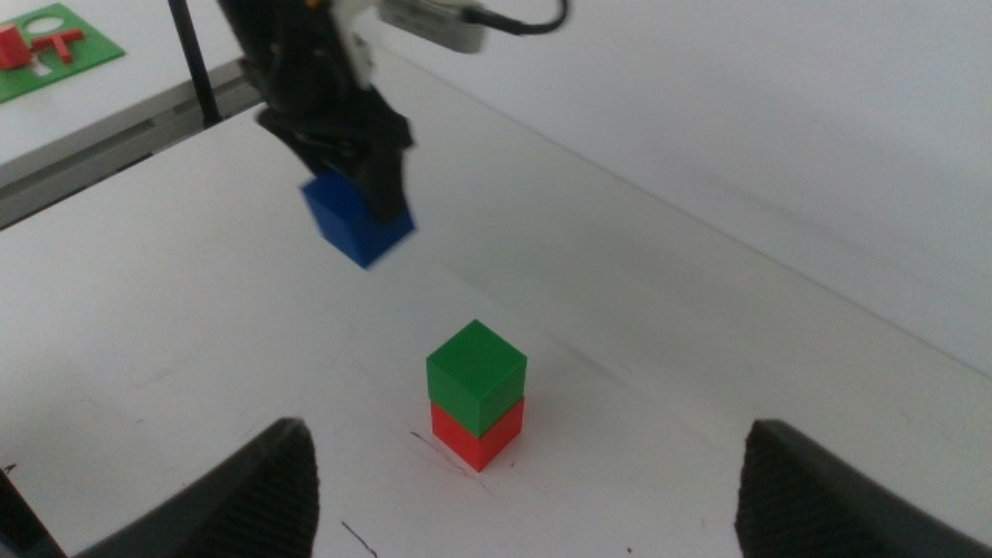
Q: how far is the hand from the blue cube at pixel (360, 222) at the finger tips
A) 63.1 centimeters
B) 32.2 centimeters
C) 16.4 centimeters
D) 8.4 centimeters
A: B
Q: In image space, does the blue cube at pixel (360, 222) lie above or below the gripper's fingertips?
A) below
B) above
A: B
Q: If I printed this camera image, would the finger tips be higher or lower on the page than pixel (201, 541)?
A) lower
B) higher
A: B
